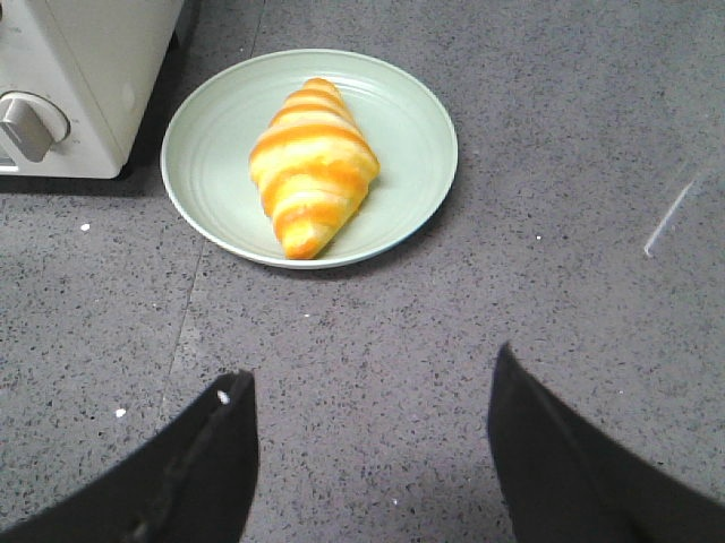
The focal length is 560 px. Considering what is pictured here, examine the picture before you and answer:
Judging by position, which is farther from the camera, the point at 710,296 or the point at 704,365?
the point at 710,296

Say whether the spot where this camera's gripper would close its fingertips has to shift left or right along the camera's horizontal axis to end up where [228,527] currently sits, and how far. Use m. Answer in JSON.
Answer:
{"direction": "left", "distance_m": 0.025}

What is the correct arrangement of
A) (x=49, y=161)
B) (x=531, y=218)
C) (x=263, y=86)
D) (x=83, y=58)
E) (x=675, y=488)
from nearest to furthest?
(x=675, y=488) → (x=83, y=58) → (x=49, y=161) → (x=531, y=218) → (x=263, y=86)

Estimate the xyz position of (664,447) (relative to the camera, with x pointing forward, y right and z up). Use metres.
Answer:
(0.293, 0.159, -0.099)

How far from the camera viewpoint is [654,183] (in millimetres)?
394

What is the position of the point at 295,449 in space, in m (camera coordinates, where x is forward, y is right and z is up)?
(0.291, -0.033, -0.100)

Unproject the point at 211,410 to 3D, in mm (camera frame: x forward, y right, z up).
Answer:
(95, -25, -26)

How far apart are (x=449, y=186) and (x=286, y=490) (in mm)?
201

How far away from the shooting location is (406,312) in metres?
0.336

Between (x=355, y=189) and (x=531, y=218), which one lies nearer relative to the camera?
(x=355, y=189)

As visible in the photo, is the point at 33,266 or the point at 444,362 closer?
the point at 444,362

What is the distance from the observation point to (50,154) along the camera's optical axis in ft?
1.104

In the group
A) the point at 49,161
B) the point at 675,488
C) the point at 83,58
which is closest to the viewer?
the point at 675,488

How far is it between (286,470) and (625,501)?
0.243 meters

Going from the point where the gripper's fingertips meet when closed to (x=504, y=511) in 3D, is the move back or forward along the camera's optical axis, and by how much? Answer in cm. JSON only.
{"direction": "forward", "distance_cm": 15.9}

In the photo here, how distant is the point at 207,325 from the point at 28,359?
0.099 meters

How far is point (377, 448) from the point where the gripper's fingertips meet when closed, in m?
0.188

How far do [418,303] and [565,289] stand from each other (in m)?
0.092

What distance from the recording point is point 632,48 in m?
0.478

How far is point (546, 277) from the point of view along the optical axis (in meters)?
0.350

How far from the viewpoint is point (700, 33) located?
0.489m

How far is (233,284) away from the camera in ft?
1.135

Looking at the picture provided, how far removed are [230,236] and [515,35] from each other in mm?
313

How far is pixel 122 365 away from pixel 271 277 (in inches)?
3.84

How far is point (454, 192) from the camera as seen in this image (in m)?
0.388

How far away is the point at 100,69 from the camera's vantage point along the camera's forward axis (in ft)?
1.041

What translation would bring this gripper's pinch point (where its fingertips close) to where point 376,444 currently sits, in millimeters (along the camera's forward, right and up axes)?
(176, 6, -65)
